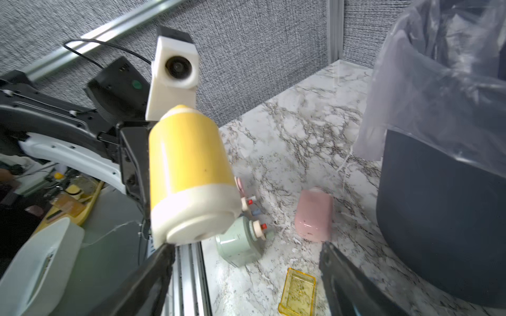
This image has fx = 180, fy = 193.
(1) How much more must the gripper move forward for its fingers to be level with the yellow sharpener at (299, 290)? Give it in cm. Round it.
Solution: Around 11cm forward.
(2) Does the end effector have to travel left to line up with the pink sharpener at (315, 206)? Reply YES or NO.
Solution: NO
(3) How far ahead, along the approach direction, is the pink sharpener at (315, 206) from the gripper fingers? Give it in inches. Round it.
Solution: About 6in, forward only.
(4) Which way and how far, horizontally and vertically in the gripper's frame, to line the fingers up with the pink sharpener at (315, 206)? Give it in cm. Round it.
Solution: The gripper should go 11cm right and 12cm down.
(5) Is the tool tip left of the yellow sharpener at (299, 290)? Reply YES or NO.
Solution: YES
